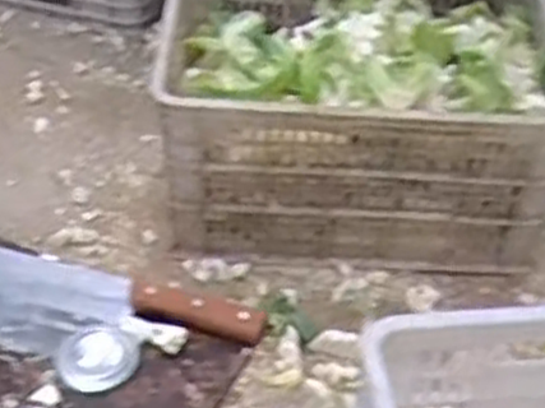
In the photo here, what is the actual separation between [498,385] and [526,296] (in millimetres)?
397

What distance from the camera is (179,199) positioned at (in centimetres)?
127.6

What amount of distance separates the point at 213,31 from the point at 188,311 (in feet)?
2.290

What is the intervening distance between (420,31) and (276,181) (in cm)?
27.6

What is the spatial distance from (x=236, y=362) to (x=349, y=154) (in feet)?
1.506

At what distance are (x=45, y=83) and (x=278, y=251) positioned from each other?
0.577 meters

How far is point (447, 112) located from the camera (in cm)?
121.6

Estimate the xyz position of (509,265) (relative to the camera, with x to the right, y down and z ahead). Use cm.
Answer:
(32.8, 8.5, 133.2)

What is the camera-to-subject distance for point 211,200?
1270 mm

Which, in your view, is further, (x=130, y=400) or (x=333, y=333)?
(x=333, y=333)

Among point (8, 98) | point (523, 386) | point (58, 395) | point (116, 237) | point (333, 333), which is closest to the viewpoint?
point (58, 395)

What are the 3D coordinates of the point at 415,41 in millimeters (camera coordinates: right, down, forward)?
(188, -214, 1279)

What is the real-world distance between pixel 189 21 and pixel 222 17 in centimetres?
5.4

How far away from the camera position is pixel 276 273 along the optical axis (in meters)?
1.337

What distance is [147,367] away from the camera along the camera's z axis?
0.830 meters

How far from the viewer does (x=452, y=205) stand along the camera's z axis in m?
1.280

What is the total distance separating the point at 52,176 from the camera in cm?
147.1

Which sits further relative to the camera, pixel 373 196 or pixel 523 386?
pixel 373 196

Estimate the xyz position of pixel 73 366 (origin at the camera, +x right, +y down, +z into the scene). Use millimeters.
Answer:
(-163, 133, 809)

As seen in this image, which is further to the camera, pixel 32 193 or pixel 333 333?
pixel 32 193

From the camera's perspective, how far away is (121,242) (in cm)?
136.3

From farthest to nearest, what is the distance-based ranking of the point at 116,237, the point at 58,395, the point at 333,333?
the point at 116,237, the point at 333,333, the point at 58,395

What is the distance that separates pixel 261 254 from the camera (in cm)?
133.5
